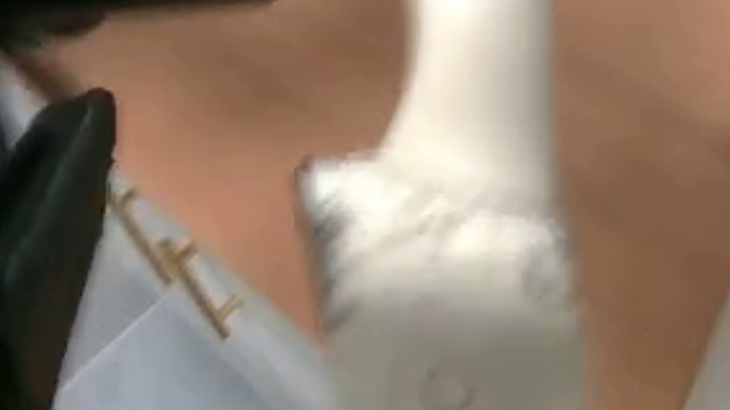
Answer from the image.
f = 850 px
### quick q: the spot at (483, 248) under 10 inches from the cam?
Yes.

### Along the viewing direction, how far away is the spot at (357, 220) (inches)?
About 6.1 inches.

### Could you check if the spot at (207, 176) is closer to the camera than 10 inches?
No.

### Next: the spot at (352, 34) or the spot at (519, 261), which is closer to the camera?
The spot at (519, 261).

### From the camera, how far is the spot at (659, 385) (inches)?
About 17.1 inches.

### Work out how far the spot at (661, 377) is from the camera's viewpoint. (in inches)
About 17.1 inches.

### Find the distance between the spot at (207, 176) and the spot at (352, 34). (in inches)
About 6.3 inches.

